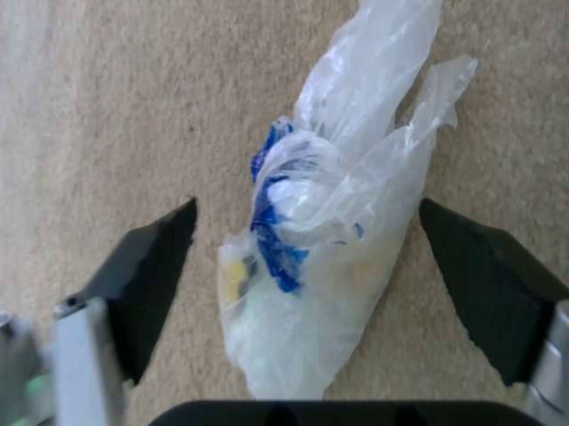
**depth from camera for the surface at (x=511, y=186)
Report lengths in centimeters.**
10.6 cm

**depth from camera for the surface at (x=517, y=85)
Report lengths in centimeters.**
10.6 cm

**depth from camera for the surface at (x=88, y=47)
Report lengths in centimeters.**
32.2 cm

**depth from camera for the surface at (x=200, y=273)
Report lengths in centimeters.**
19.9 cm

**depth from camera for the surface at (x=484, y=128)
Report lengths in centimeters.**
11.1 cm

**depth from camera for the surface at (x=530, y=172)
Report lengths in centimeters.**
10.3 cm

